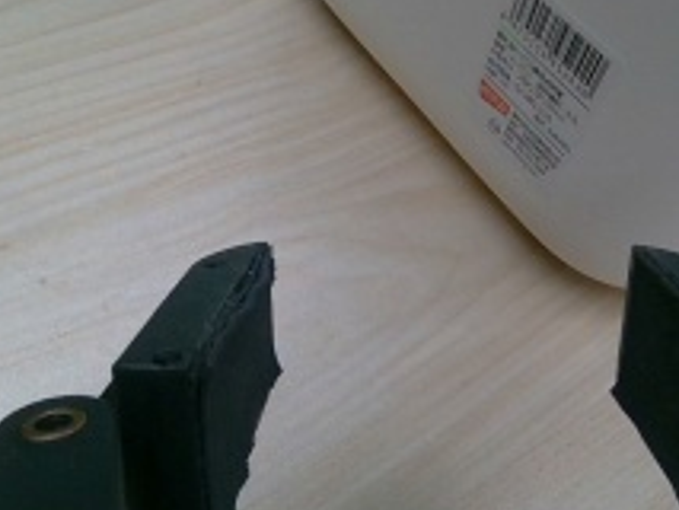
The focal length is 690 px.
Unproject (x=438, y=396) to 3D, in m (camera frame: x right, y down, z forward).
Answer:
(0.022, 0.031, 0.150)

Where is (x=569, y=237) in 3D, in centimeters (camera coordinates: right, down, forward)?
(5.2, -0.4, 15.2)

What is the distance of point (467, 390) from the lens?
5.96 inches

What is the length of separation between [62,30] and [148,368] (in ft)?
0.530

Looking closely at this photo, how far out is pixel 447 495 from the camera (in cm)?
13.8

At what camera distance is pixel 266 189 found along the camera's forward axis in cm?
17.8

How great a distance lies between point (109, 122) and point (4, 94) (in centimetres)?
2.9

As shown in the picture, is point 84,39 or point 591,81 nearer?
point 591,81

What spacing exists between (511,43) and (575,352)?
7.2cm

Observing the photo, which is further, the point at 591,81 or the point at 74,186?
the point at 74,186

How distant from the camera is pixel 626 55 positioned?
0.116 meters

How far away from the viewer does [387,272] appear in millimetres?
167

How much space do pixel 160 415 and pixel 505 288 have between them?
0.111 metres

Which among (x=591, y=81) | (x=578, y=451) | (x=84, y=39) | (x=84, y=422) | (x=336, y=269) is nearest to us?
(x=84, y=422)

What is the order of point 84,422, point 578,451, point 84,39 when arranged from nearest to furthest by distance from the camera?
1. point 84,422
2. point 578,451
3. point 84,39

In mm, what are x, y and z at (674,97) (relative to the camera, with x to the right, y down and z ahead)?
(57, -27, 114)

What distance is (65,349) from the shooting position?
0.150m

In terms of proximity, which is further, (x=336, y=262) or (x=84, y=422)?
(x=336, y=262)

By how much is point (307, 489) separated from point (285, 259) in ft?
0.179

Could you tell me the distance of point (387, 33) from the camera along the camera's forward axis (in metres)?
0.178

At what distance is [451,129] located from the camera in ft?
0.561

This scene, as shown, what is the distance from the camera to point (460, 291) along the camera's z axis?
0.166 metres
